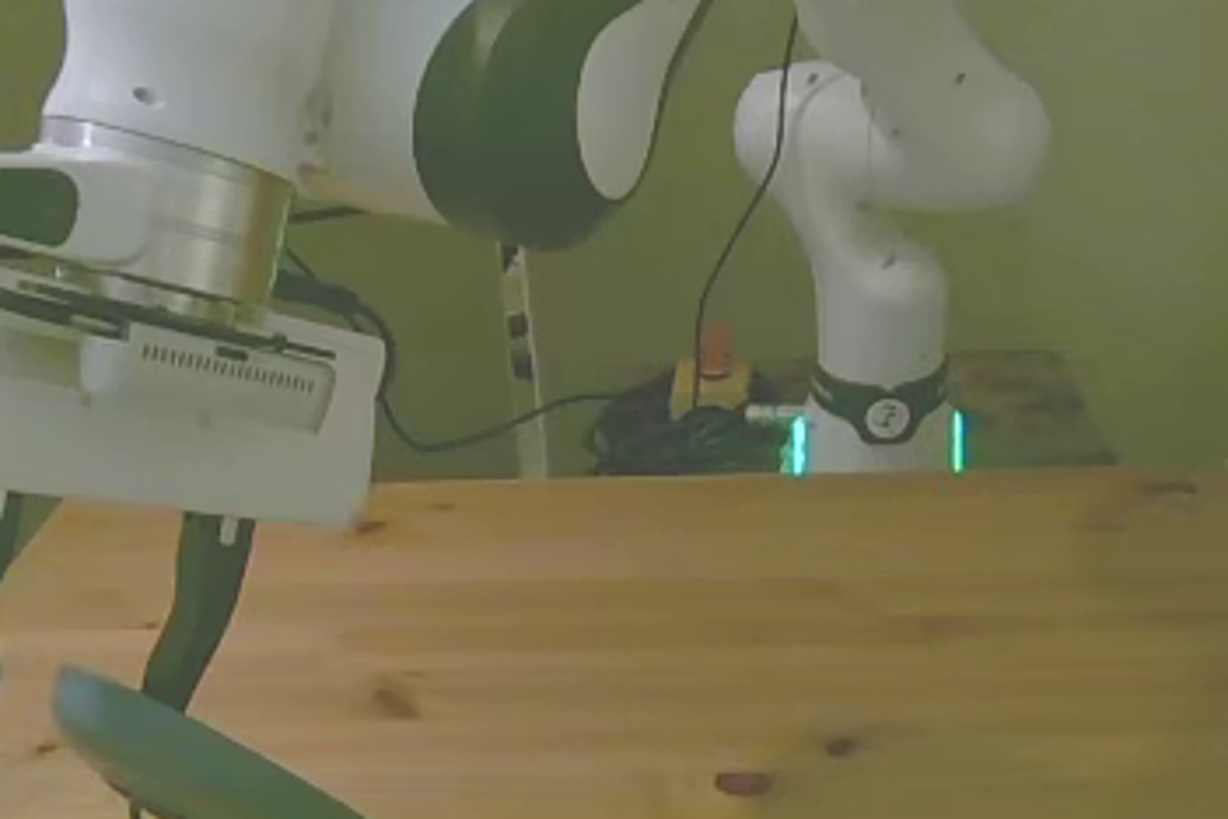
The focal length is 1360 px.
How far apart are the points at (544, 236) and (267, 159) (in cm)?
10.2
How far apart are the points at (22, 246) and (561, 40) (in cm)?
19.1
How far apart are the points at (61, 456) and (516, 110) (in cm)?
19.7
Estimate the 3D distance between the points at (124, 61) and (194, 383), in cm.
11.2
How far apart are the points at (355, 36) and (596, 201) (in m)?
0.107
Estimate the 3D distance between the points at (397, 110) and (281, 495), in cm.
15.3
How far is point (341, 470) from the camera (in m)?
0.550
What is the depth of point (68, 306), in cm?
45.4
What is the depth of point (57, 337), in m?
0.461
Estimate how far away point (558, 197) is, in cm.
49.6
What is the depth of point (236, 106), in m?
0.460
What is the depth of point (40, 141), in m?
0.459
